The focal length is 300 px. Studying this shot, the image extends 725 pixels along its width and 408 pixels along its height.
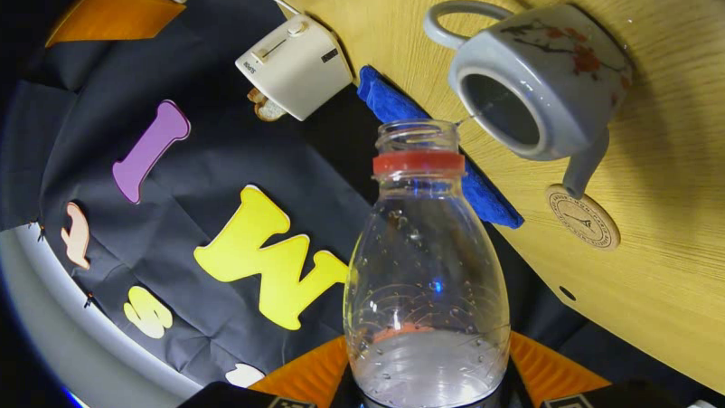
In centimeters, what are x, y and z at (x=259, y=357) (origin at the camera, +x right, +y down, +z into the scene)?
(-35.2, 52.0, 73.3)

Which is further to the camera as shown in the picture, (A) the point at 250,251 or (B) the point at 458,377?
(A) the point at 250,251

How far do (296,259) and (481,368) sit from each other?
0.607 metres

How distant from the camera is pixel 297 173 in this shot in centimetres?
62.0

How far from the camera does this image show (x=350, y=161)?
0.609 meters

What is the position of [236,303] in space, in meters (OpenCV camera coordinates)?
(-0.363, 0.295, 0.693)

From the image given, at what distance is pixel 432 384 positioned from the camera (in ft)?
0.251

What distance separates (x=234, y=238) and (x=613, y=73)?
2.399 feet

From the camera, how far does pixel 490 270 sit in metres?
0.088

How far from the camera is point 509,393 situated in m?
0.076

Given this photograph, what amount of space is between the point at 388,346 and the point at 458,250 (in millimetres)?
44

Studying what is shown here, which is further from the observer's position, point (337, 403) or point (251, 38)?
point (251, 38)

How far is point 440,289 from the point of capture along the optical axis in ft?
0.268

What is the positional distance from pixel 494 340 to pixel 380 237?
5.7 cm

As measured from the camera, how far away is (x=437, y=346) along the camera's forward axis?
7.8 cm

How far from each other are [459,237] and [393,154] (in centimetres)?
3.8

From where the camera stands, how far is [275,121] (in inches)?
23.90

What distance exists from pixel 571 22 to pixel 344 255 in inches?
24.28

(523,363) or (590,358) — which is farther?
(590,358)

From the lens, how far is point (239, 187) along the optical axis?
2.071 ft

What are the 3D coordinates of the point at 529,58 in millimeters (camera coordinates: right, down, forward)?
(49, -54, 68)
